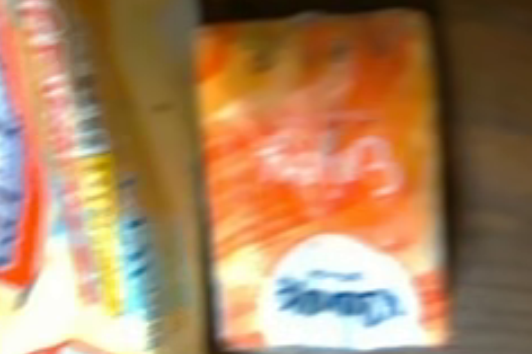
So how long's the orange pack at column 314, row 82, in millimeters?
around 73 mm
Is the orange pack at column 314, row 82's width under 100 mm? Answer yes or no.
yes
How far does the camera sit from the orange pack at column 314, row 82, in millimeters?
around 156 mm
